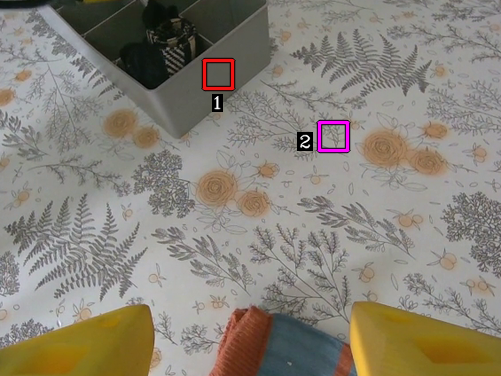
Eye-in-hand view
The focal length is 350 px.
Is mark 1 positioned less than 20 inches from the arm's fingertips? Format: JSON {"result": true}
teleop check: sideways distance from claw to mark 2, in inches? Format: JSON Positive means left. {"left_in": -3.6}
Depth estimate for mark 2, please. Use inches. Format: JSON {"result_in": 14.1}
